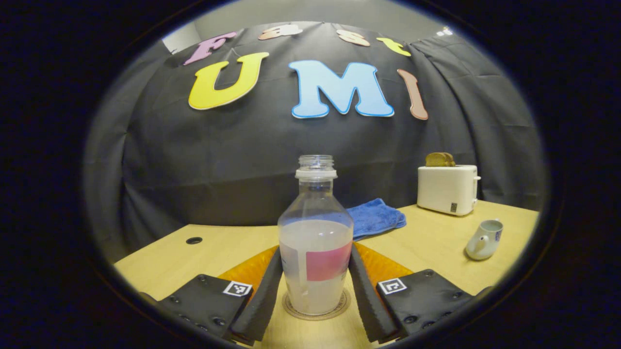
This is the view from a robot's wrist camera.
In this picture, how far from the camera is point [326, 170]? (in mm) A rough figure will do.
110 mm.
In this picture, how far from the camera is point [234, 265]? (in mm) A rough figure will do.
259 mm.
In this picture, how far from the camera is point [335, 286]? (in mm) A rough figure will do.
104 mm.
